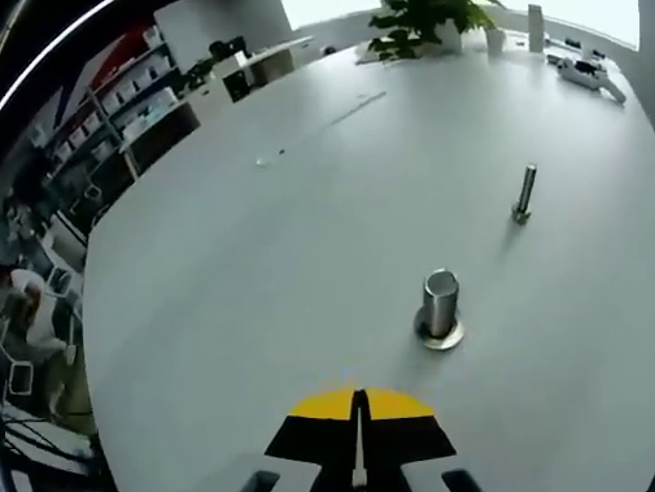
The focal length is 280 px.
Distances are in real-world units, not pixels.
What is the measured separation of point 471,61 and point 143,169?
4.588 m

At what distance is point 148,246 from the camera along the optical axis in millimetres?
401

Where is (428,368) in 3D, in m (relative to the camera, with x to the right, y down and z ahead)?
(0.067, 0.082, 0.162)

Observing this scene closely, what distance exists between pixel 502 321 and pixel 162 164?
2.900ft

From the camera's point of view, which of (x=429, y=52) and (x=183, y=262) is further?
(x=429, y=52)

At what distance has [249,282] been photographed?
0.265 meters

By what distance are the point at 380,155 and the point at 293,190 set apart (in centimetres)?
11.9

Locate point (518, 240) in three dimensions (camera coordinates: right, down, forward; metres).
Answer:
(0.165, -0.008, 0.197)

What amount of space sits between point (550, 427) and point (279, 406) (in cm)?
19.4

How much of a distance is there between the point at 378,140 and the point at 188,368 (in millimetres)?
361

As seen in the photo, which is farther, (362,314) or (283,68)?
(283,68)

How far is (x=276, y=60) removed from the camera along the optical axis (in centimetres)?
266.8

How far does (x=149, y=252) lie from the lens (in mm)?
385

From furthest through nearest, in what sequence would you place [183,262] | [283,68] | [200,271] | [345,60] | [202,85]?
[283,68]
[202,85]
[345,60]
[183,262]
[200,271]

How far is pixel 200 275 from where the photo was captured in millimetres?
299

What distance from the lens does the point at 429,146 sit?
322 millimetres

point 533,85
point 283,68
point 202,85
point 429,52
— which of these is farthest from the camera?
point 283,68

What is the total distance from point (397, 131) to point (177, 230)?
36.7 centimetres

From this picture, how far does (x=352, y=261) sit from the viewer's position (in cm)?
24.1

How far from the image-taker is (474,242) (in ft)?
0.696

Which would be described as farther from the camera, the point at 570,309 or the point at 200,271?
the point at 200,271

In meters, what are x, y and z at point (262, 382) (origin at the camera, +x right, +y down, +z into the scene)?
(-0.053, 0.106, 0.193)

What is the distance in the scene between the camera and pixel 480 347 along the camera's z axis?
15.8 cm
